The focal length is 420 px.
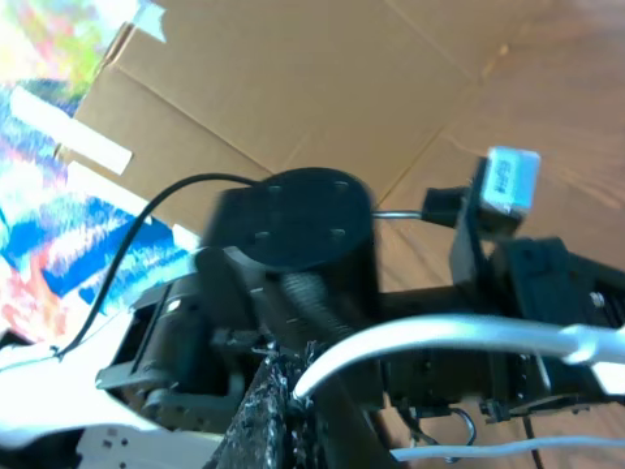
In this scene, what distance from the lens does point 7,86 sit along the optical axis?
0.71 metres

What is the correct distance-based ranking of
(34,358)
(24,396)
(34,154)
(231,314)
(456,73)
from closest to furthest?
(231,314) → (24,396) → (34,358) → (34,154) → (456,73)

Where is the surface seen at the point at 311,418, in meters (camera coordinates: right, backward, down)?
(0.000, -0.068, 0.030)

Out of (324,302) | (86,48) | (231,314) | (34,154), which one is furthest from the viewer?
(34,154)

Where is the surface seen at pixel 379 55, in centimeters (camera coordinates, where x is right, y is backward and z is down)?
(12.6, -80.7, -33.9)

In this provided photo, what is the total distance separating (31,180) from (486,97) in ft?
2.90

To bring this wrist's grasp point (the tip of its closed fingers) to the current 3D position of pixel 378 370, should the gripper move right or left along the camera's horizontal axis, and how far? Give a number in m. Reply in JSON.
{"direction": "right", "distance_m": 0.036}

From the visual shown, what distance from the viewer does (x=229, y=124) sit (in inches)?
31.75

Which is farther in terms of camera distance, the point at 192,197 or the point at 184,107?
the point at 192,197

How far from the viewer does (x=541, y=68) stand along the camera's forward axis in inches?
28.35

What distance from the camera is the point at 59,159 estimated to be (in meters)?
0.78

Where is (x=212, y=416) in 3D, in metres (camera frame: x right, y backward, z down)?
(-0.046, -0.189, 0.083)

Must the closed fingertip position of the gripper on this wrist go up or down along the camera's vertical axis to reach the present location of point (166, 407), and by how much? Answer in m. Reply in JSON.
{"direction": "down", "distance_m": 0.045}

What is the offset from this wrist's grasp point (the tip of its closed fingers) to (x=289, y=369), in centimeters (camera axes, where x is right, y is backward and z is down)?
(0.2, 0.8, -0.7)

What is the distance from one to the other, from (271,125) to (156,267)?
1.276ft

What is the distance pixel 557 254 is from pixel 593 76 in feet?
1.86

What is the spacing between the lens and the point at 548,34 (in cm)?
75.2

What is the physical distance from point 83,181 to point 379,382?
0.79 m

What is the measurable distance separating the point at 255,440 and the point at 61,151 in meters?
0.87

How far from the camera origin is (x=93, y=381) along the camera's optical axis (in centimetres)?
22.0

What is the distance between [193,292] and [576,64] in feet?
2.27

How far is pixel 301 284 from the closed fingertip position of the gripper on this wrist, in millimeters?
48

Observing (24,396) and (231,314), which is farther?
(24,396)

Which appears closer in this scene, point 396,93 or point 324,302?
point 324,302

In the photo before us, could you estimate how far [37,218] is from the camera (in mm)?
810

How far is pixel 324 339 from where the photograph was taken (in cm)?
15.7

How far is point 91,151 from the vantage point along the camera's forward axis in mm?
780
